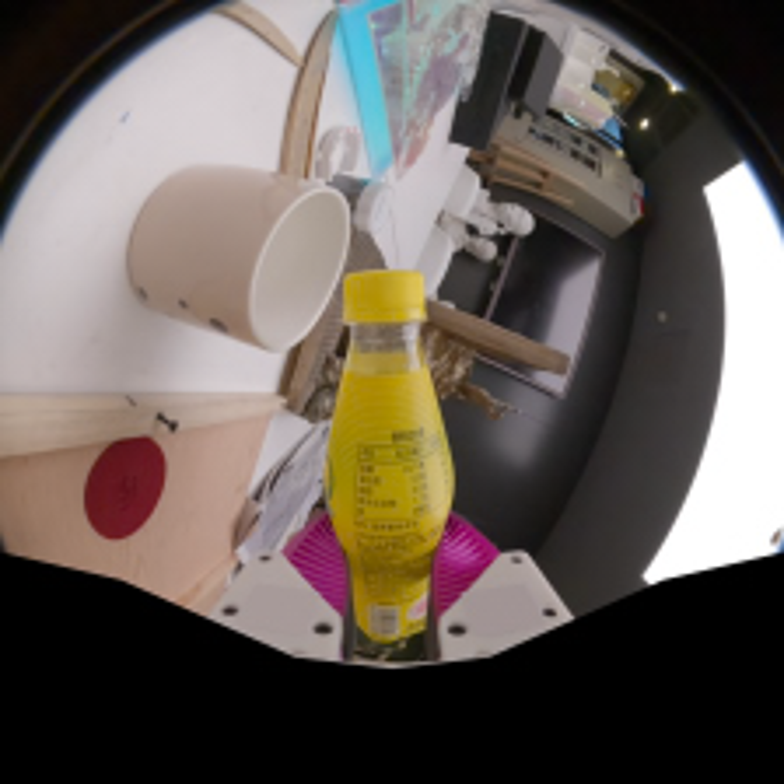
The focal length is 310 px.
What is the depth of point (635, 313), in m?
2.32
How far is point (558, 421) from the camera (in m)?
2.44
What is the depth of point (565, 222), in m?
2.29
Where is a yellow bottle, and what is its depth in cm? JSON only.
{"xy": [390, 477], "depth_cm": 10.0}
